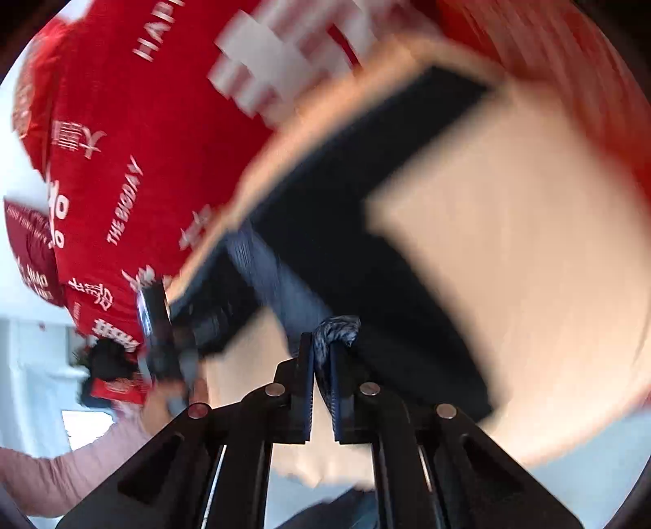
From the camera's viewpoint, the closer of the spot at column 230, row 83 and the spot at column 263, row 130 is the spot at column 230, row 83.
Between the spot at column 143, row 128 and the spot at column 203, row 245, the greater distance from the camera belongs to the spot at column 203, row 245.
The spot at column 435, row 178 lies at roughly 198mm from the camera.
